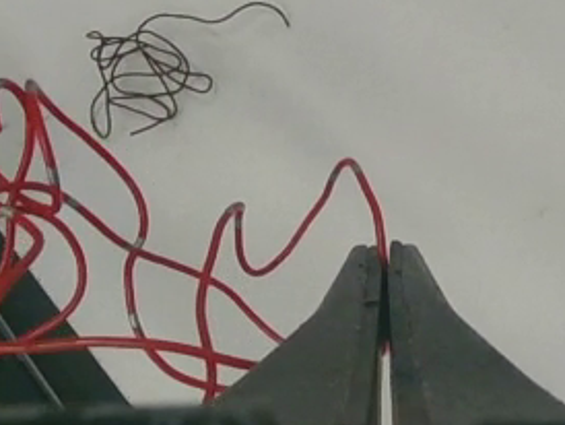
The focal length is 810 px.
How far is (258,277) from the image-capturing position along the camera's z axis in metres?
0.463

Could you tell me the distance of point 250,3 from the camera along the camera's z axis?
1.770 feet

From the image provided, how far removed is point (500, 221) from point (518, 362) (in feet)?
0.244

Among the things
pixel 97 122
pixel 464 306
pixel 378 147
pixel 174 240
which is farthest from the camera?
pixel 97 122

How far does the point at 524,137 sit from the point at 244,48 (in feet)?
0.649

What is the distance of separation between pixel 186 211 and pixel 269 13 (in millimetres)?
143

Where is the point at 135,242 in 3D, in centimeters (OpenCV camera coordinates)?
(-8.7, 1.7, 50.3)

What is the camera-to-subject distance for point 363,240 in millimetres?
445

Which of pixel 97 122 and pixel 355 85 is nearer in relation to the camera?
pixel 355 85

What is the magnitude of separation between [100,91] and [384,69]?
199 mm

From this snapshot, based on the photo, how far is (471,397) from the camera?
7.9 centimetres

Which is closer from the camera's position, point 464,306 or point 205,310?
point 464,306

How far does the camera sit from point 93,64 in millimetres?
577

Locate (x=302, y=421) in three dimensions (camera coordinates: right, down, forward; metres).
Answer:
(0.002, 0.019, 0.075)

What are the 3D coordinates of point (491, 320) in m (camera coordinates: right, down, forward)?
(0.105, 0.054, 0.398)

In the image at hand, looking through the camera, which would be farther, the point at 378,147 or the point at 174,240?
the point at 174,240

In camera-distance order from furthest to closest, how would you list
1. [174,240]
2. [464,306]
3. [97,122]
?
[97,122] > [174,240] > [464,306]

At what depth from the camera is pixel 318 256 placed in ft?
1.482

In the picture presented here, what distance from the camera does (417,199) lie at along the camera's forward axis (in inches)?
17.33

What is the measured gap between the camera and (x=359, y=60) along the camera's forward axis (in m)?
0.489

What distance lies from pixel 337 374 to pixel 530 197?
1.149ft

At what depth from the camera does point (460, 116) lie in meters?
0.448
